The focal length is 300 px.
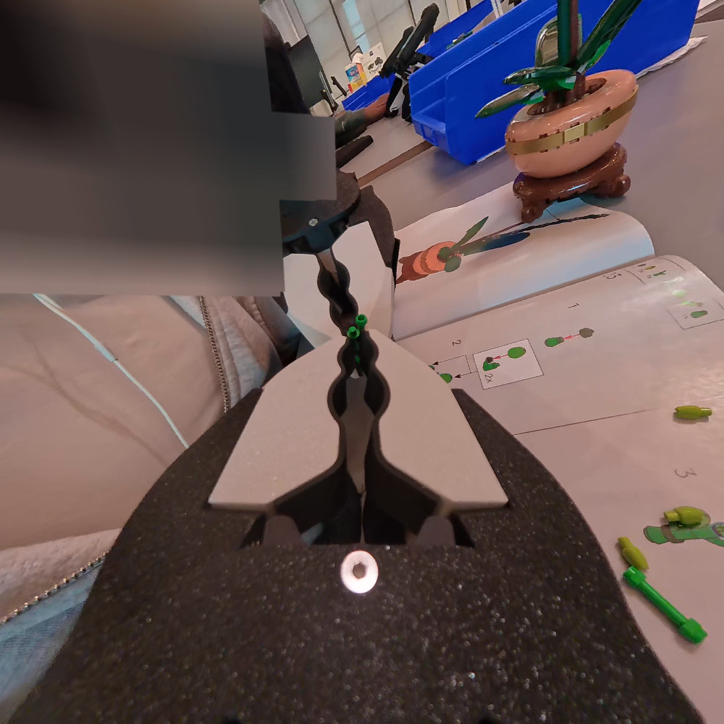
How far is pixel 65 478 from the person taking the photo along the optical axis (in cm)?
14.0

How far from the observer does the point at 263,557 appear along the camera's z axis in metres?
0.051

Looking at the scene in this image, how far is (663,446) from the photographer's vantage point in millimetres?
122

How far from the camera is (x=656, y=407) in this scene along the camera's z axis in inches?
5.18

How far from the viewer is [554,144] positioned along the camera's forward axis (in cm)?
21.4

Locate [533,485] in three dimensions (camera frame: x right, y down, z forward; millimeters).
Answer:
(38, 27, 67)

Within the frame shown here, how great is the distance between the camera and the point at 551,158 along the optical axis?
222 millimetres

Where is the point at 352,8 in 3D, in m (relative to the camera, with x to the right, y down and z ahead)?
(-0.145, -5.538, 4.758)

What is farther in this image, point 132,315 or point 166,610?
point 132,315

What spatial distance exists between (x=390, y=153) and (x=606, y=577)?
0.746 m

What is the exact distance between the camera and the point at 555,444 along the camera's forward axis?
0.140 metres

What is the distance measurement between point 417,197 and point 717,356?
0.382 meters

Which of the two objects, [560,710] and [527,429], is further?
[527,429]

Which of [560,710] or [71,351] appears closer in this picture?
[560,710]

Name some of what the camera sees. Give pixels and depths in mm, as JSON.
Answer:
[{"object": "green bar", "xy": [664, 605], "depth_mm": 93}, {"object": "partly built orchid pot", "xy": [568, 129], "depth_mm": 206}]

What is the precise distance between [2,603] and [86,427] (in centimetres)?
7.3

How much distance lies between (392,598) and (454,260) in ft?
0.904

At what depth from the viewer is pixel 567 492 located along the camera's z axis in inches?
4.97
